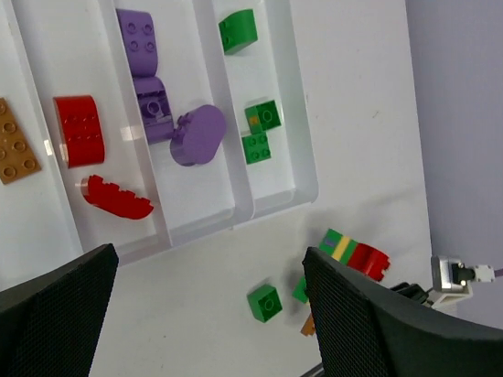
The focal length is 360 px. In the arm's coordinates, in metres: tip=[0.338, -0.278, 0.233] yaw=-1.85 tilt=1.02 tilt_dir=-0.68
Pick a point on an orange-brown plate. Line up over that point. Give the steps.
Orange-brown plate: pixel (1, 140)
Spot straight below the gripper: (92, 230)
Error right in the image: about -0.074 m
Error up in the image: about 0.073 m
Image right, in the arm's axes = (cos(yaw), sin(yaw)) = (cos(-1.85), sin(-1.85)) = (-0.276, -0.961)
Image up, in the arm's axes = (-sin(yaw), cos(yaw)) = (0.961, -0.276)
Move = error right * image right + error up * image up = -0.074 * (-0.276, -0.961) + 0.073 * (0.961, -0.276) = (0.091, 0.051) m
Goal = tip + move = (0.338, -0.278) + (0.091, 0.051) = (0.429, -0.227) m
Length of the move = sqrt(0.091^2 + 0.051^2) = 0.104 m
Lined up to begin with (within 0.02 m)? 0.104 >= 0.02, so no
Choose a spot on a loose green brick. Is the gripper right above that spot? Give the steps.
Loose green brick: pixel (265, 303)
Spot straight below the gripper: (92, 230)
Error right in the image: about 0.197 m
Error up in the image: about -0.088 m
Image right, in the arm's axes = (cos(yaw), sin(yaw)) = (cos(-1.85), sin(-1.85)) = (-0.276, -0.961)
Image up, in the arm's axes = (-sin(yaw), cos(yaw)) = (0.961, -0.276)
Move = error right * image right + error up * image up = 0.197 * (-0.276, -0.961) + (-0.088) * (0.961, -0.276) = (-0.139, -0.165) m
Goal = tip + move = (0.338, -0.278) + (-0.139, -0.165) = (0.199, -0.443) m
Length of the move = sqrt((-0.139)^2 + (-0.165)^2) = 0.216 m
Lined up (within 0.02 m)? 0.216 >= 0.02, so no
